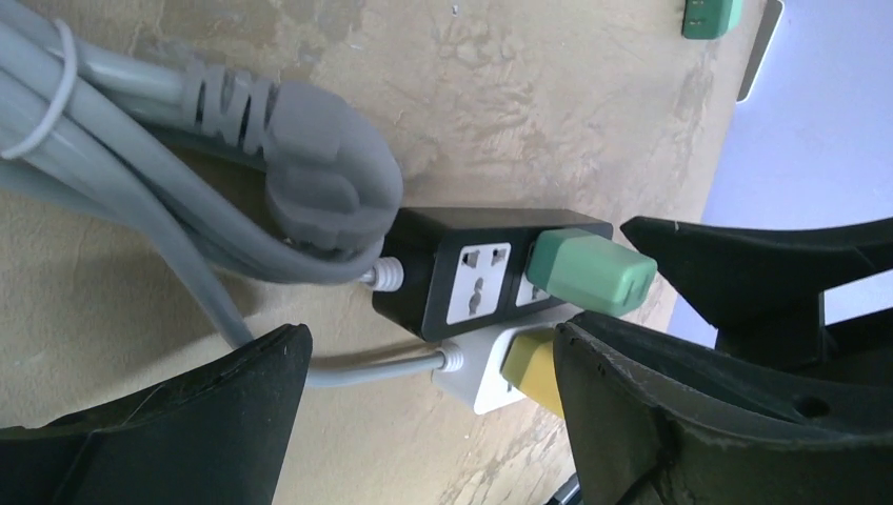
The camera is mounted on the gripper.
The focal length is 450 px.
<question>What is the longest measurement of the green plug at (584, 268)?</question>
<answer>around 5.5 cm</answer>
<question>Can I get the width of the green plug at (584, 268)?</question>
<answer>around 3.3 cm</answer>
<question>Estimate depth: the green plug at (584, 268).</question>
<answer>around 19.3 cm</answer>
